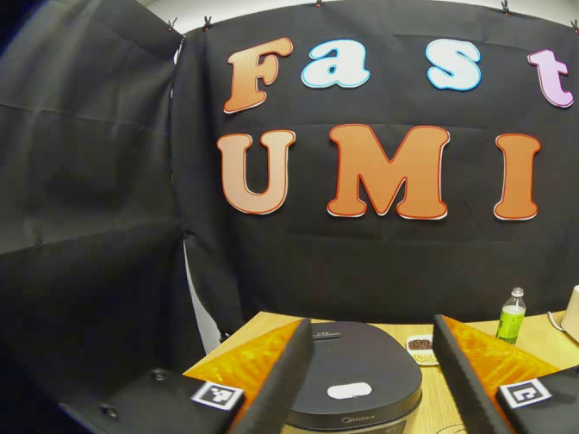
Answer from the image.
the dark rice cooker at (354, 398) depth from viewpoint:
23.5 centimetres.
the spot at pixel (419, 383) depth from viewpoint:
24.7 centimetres.
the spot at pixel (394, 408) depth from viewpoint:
21.8 centimetres.
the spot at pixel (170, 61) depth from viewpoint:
100.1 centimetres.
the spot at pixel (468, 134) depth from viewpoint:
67.5 centimetres.
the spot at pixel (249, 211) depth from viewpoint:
97.2 centimetres.
